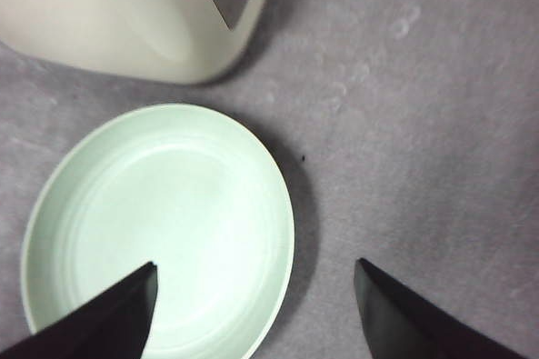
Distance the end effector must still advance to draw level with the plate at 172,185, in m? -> 0.180 metres from the fingertips.
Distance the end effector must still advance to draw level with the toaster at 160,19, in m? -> 0.156 metres from the fingertips.
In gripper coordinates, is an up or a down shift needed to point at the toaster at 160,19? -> It's up in the gripper's frame.
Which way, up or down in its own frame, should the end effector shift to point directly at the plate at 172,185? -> Move down.
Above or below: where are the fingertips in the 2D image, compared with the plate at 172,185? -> The fingertips appear below the plate at 172,185 in the 2D image.
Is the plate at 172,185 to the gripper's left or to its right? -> I'd say left.
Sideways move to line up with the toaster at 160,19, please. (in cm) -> Probably 5.7 centimetres to the left.
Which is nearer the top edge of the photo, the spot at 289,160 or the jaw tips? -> The spot at 289,160 is nearer the top of the photo than the jaw tips.
